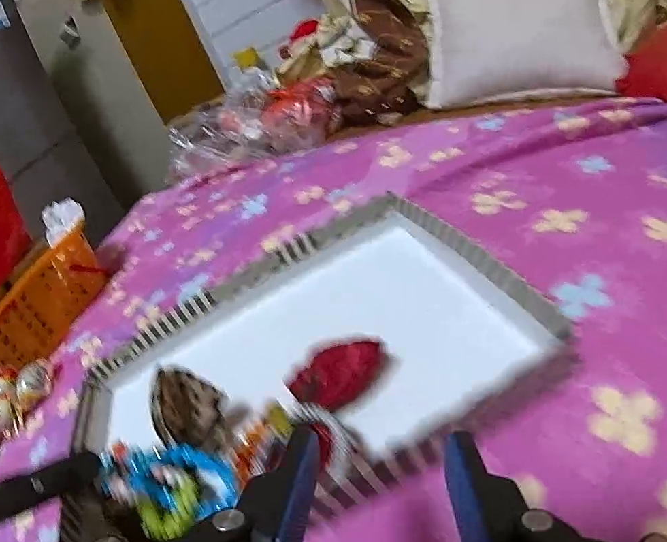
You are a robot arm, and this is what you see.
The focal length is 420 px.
**is the camera less than 10 inches away from the orange basket**
no

**Which is the more faraway one, point (x=415, y=112) or point (x=55, y=540)? Tell me briefly.**
Measured from the camera, the farther of point (x=415, y=112) and point (x=55, y=540) is point (x=415, y=112).

**Locate a leopard-print hair bow and estimate the distance from the camera (inches).**
(x=188, y=406), 9.4 inches

**which is nearer, point (x=548, y=329) or point (x=212, y=302)
Tell me briefly.**
From the camera's viewpoint, the closer of point (x=548, y=329) and point (x=212, y=302) is point (x=548, y=329).

